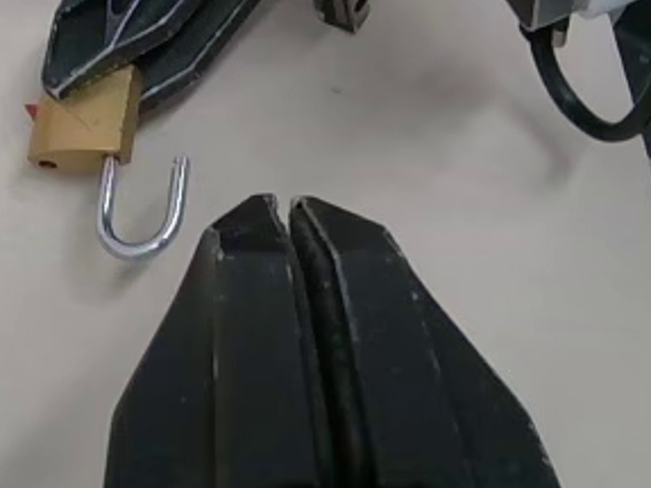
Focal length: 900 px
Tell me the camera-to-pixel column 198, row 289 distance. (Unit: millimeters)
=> approximately 76 millimetres
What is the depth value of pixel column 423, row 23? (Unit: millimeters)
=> approximately 261 millimetres
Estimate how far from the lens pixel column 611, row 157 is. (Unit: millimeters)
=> approximately 257 millimetres
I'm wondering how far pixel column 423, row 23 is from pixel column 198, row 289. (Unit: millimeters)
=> approximately 201 millimetres
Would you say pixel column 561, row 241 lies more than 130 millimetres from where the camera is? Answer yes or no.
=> yes
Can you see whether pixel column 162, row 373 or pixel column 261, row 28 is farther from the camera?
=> pixel column 261, row 28
